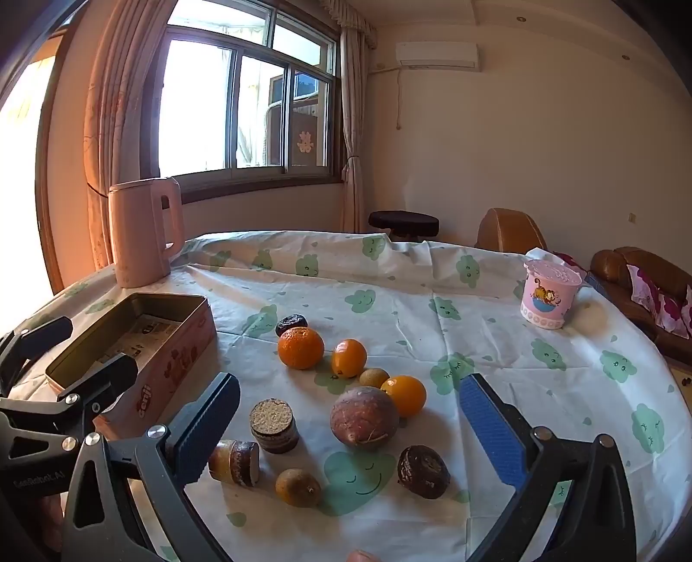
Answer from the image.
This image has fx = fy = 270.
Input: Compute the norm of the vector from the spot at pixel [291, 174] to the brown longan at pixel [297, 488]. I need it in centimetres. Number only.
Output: 205.8
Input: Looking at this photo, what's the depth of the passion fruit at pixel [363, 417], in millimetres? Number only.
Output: 161
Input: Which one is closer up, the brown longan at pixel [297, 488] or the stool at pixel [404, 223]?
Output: brown longan
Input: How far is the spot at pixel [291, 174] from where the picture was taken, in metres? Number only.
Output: 1.844
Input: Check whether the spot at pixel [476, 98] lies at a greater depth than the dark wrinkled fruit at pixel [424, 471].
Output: Yes
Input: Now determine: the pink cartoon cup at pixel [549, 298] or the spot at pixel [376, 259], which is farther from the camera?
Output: spot at pixel [376, 259]
